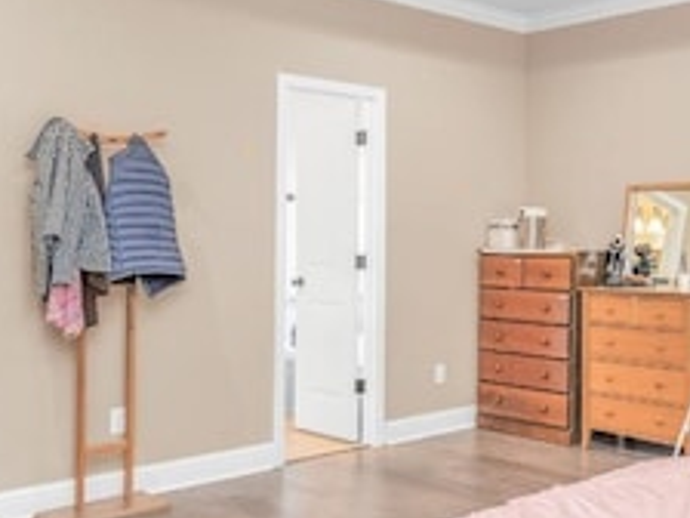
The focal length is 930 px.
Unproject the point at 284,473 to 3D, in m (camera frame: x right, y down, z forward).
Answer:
(-0.28, 1.10, 4.96)

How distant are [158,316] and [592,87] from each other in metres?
2.95

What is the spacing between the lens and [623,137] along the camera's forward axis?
216 inches

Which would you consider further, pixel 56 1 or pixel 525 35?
pixel 525 35

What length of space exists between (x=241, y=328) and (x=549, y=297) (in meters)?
1.78

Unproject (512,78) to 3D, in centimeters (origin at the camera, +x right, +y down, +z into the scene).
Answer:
(113, -120, 607)

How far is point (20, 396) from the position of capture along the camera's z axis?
4320 millimetres

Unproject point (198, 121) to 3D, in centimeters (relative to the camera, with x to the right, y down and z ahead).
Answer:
(-68, -68, 479)

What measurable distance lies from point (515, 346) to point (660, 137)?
1.55 meters

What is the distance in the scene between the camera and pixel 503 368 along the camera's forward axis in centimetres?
570

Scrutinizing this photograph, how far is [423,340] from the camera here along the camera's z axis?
5.66m

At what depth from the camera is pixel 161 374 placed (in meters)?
4.71

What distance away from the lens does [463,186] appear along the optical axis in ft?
19.1

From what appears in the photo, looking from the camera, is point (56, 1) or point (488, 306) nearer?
point (56, 1)

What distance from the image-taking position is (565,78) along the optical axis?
586cm

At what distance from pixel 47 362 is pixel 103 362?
0.80 feet

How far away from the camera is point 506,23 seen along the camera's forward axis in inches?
236

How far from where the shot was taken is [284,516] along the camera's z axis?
4237 millimetres

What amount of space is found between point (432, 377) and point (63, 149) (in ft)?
8.43

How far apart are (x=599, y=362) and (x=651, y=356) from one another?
0.35m
